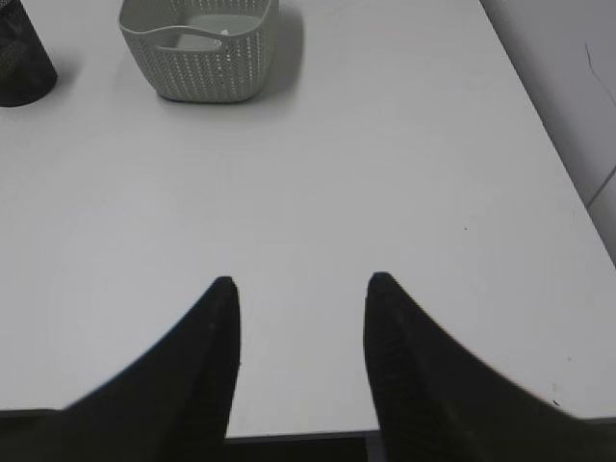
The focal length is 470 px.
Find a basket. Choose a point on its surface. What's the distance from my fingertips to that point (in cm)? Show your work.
Where the fingertips would meet: at (305, 312), depth ≈ 12.1 cm
Basket: at (221, 57), depth ≈ 45.4 cm
Forward = object depth − fingertip depth = 45.4 − 12.1 = 33.3 cm
Right of the fingertips ≈ -8.3 cm
Down from the fingertips ≈ -17.5 cm
Total distance = √(forward² + right² + down²) = √(33.3² + (-8.3)² + (-17.5)²) = 38.5 cm
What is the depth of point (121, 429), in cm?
6.1
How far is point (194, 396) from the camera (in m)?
0.075
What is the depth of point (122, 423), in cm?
6.3
